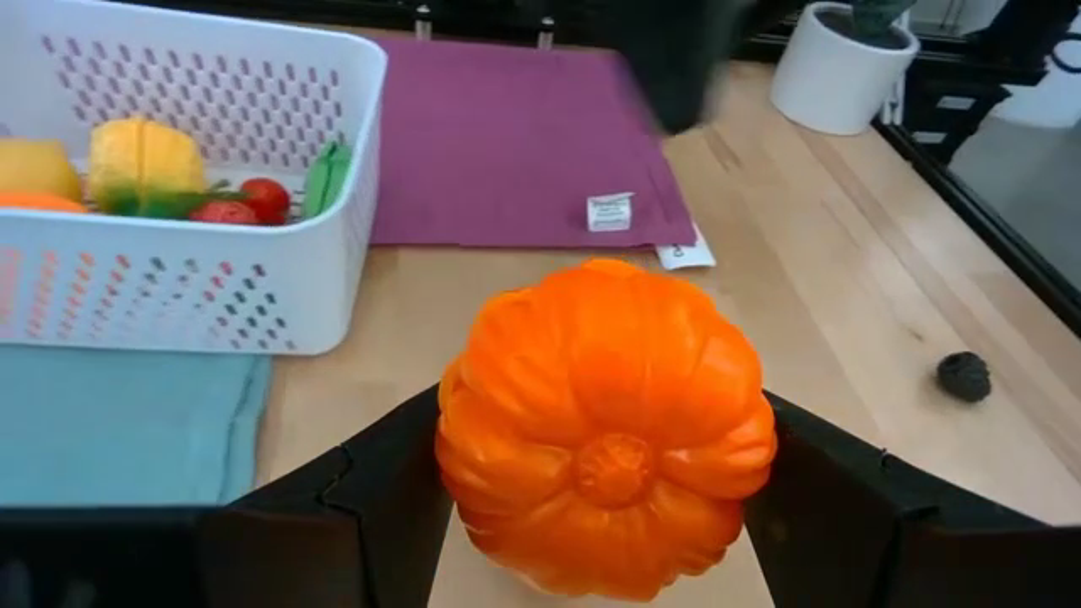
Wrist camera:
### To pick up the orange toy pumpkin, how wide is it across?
4.8 cm

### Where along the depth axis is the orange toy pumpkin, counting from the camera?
7.9 cm

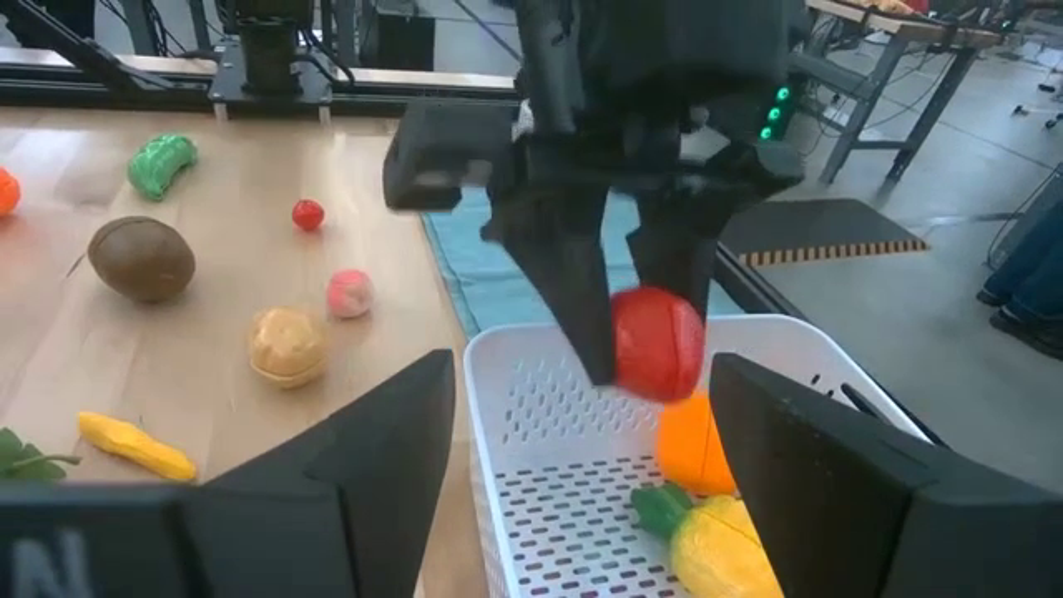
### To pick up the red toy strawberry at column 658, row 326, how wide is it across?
3.3 cm

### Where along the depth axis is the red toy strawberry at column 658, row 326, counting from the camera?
19.8 cm

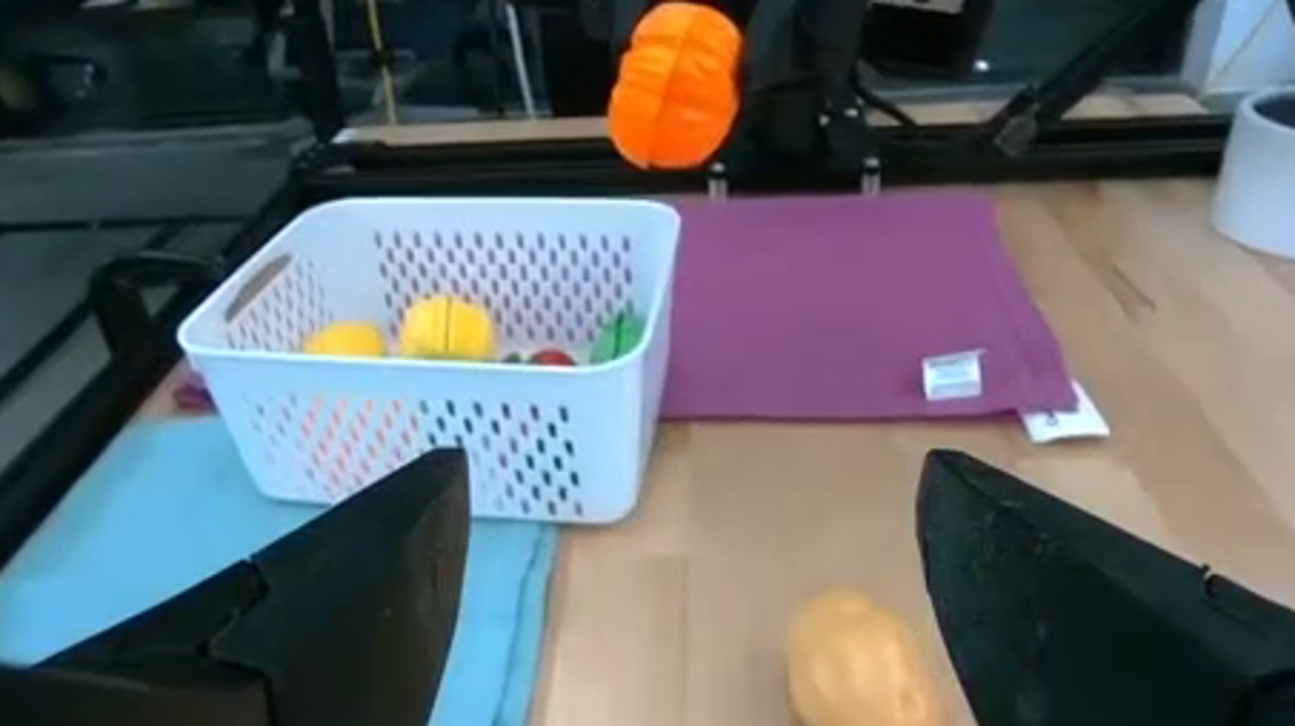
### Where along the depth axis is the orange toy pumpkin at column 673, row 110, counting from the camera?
28.0 cm

